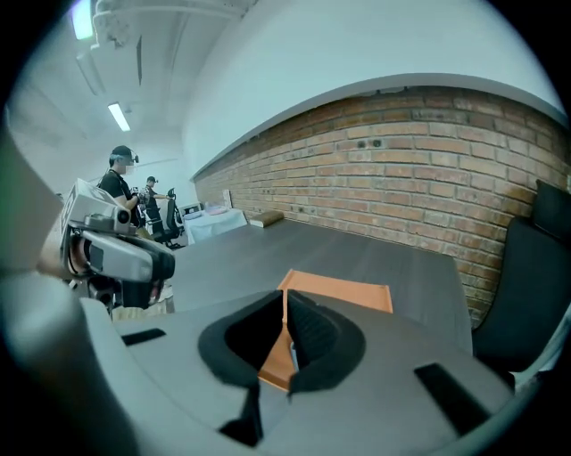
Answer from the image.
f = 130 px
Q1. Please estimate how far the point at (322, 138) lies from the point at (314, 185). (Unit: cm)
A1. 26.3 cm

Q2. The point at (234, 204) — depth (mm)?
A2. 1640 mm

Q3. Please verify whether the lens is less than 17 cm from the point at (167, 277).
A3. yes

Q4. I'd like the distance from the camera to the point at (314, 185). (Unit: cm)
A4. 75.0 cm

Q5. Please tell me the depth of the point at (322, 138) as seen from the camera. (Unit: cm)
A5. 61.7 cm

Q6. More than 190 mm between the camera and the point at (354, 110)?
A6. yes

